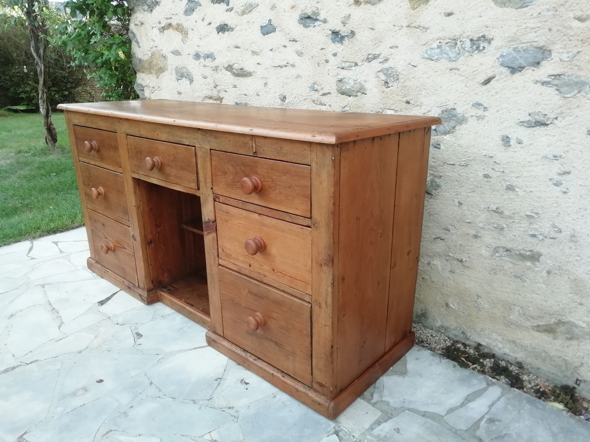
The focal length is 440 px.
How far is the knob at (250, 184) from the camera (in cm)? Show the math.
Edges: (239, 185), (261, 185)
Physical span ~ 6.4 cm
Apparent span = 261 - 239 = 22 px
Depth = focal length * physical span / apparent span = 440 * 6.4 / 22 = 128.0 cm
